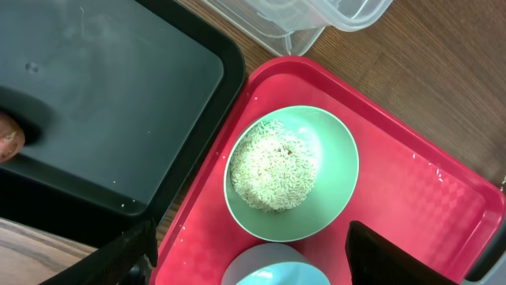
The lateral offset of the green bowl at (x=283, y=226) from the gripper fingertips is 2.9 cm right.
The forward distance from the fingertips along the gripper's axis to the green bowl is 11.2 cm.
